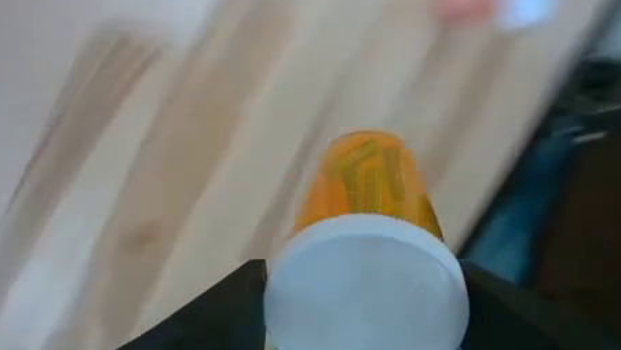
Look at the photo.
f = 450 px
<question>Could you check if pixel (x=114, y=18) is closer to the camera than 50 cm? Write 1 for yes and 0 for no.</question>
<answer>1</answer>
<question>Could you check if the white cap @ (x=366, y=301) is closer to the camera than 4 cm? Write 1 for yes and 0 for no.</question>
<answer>0</answer>
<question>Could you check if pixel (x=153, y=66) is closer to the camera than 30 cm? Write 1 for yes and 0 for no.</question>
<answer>1</answer>
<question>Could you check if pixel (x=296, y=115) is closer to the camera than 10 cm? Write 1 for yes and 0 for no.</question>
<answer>0</answer>
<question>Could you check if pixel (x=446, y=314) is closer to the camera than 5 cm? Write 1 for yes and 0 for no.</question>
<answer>0</answer>
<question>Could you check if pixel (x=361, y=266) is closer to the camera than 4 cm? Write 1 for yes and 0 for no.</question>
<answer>0</answer>
